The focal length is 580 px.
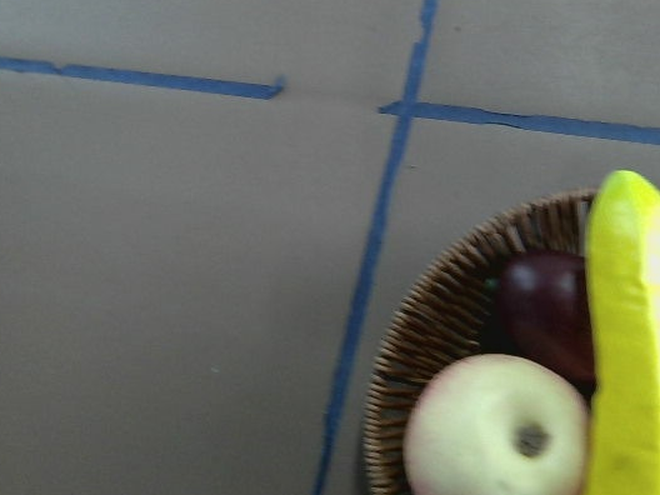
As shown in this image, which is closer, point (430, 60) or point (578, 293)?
point (578, 293)

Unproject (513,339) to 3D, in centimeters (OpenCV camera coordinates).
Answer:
(8.7, 4.4, 27.4)

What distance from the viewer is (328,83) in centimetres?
37.6

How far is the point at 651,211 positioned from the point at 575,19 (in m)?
0.17

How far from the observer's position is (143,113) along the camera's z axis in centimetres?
40.5

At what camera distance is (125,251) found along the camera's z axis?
0.39 m

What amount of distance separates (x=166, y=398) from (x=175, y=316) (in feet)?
0.16

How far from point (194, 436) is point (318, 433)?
0.251 ft

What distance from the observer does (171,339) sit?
366 millimetres

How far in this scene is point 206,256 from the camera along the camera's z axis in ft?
1.22

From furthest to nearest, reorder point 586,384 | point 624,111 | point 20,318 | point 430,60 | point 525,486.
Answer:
point 20,318, point 430,60, point 624,111, point 586,384, point 525,486

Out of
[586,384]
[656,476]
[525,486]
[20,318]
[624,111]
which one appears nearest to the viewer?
[656,476]

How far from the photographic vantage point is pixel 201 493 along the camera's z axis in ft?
1.12

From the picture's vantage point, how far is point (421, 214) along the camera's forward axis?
1.128ft

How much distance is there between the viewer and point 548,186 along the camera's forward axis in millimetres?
330

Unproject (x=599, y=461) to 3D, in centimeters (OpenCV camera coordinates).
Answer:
(10.1, 8.0, 21.6)

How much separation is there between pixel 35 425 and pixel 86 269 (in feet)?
0.34

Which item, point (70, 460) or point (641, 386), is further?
point (70, 460)

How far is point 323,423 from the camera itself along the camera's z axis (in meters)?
0.33

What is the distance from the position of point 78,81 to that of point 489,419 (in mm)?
366

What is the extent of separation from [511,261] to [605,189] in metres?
0.06

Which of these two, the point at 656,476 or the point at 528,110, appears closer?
the point at 656,476

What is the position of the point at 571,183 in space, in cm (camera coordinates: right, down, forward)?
(13.8, -3.7, 32.7)
